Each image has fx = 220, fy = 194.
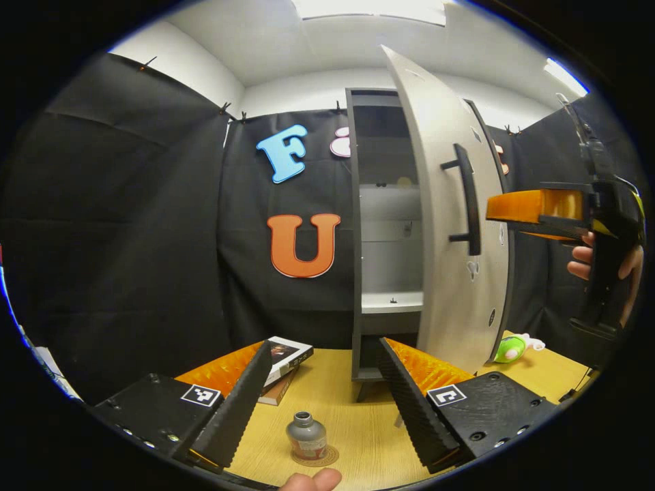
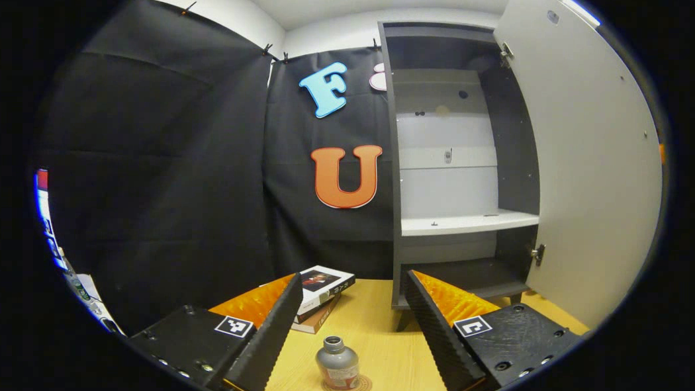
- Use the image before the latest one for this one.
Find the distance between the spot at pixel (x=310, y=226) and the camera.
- I'd estimate 87.0 centimeters.
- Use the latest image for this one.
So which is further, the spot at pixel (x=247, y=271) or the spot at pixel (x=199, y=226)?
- The spot at pixel (x=247, y=271) sits farther back.
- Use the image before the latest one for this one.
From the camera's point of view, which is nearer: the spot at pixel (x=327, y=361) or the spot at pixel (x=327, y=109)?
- The spot at pixel (x=327, y=361) sits closer.
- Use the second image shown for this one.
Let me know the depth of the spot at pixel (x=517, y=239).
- 41.8 centimeters from the camera.
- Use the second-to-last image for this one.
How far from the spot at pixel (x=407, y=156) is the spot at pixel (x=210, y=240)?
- Around 84.9 centimeters, point to point.
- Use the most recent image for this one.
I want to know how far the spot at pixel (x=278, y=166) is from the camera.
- Depth: 88.6 centimeters.
